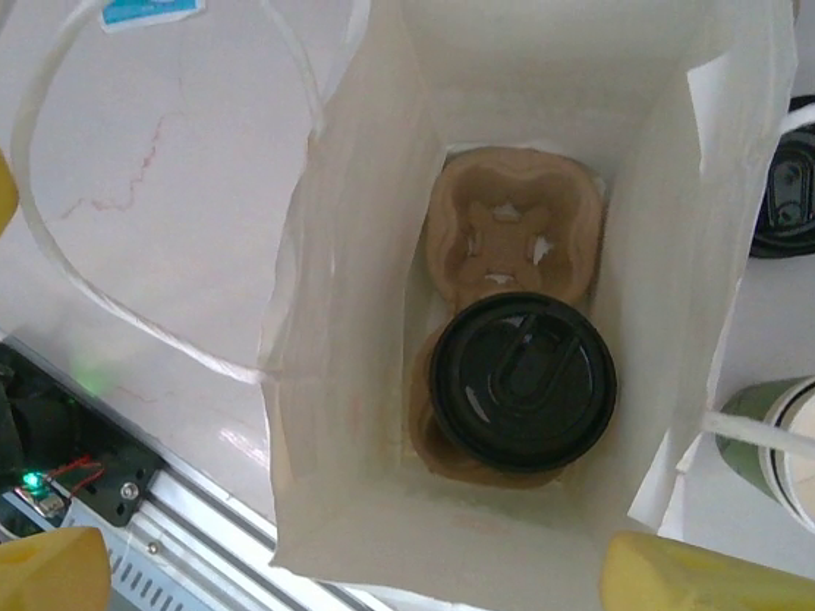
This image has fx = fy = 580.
Reading the picture upward from its lower edge, which comes last, the takeout coffee at column 522, row 378 or the pulp carrier at column 512, row 220?
the pulp carrier
Which of the pulp carrier at column 512, row 220 or the takeout coffee at column 522, row 378 has the larger y coordinate if y increases upward in the image?
the pulp carrier
